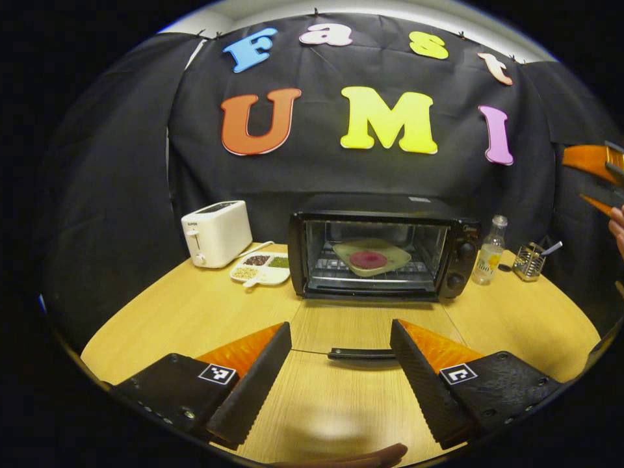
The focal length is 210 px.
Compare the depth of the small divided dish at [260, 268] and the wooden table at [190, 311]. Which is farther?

The small divided dish.

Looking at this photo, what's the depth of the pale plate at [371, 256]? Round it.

0.45 m.

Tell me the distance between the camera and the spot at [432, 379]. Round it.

0.06 m.

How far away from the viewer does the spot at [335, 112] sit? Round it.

0.60 m.

